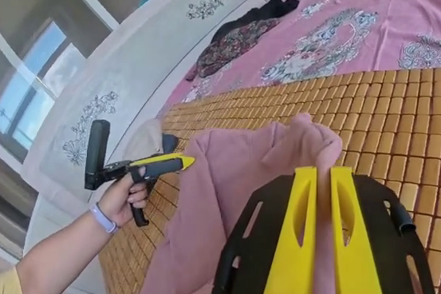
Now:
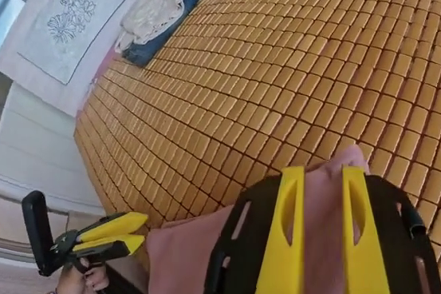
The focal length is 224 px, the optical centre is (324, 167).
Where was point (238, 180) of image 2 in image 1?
out of view
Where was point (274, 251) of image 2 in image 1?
moved
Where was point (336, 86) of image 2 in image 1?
hidden
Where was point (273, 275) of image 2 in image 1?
moved
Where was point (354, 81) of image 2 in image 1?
hidden
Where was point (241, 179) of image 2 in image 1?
out of view
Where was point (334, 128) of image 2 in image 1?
out of view
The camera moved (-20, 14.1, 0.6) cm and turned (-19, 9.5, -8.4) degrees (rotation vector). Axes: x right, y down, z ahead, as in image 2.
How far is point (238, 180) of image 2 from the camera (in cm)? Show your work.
In image 1: out of view, so can't triangulate
Depth by eye ≈ 31.4 cm
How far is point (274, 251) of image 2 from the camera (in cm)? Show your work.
In image 1: it moved, so can't triangulate
Depth by eye ≈ 7.3 cm
